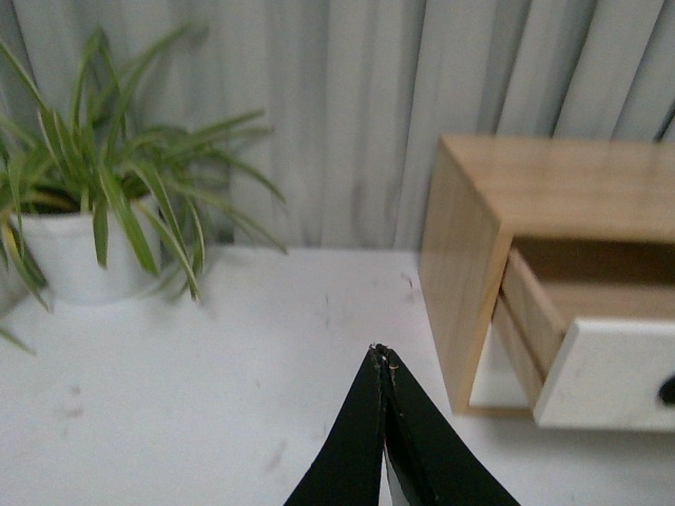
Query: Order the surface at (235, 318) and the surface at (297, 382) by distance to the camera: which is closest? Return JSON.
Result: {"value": "surface at (297, 382)"}
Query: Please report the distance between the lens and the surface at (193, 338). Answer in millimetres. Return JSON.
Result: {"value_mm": 497}
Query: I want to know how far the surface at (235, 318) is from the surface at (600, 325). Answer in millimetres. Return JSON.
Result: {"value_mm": 413}
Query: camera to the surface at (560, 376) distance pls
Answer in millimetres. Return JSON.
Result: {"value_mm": 233}
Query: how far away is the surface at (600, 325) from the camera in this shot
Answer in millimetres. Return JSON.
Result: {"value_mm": 217}
